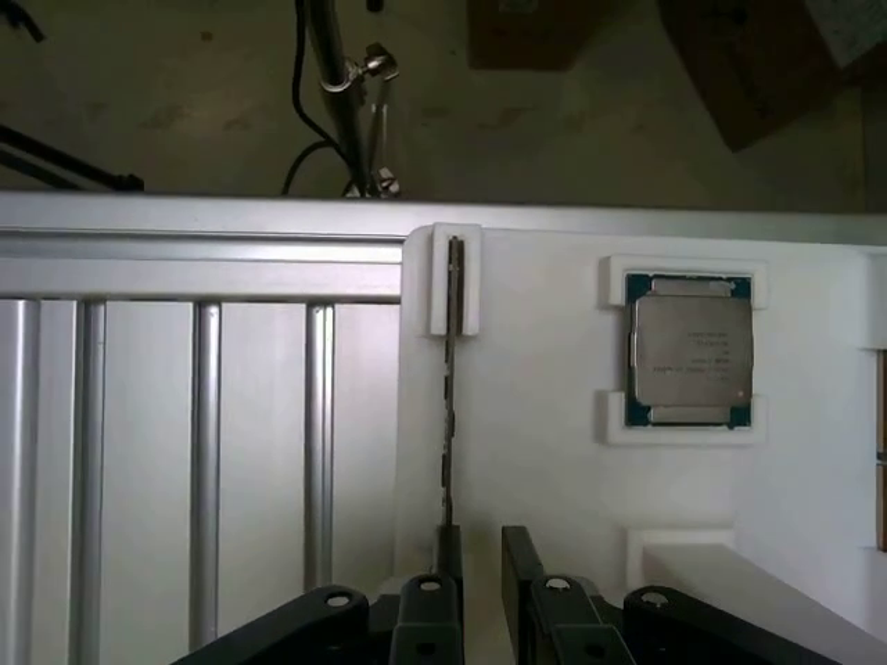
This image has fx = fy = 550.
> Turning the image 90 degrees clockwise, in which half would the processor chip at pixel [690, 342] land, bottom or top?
bottom
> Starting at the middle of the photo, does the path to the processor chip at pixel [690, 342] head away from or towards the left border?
away from
